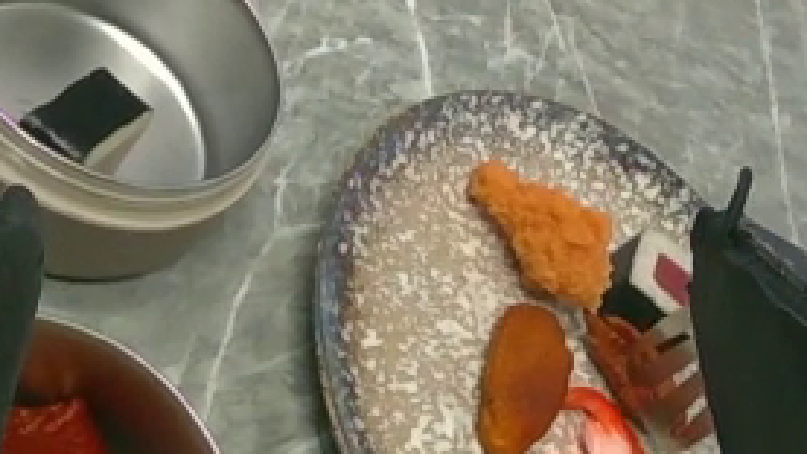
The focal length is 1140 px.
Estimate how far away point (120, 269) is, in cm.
35.0
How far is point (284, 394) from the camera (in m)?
0.372
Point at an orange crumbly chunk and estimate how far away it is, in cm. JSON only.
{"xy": [557, 237], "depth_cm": 44.8}
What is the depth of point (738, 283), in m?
0.128
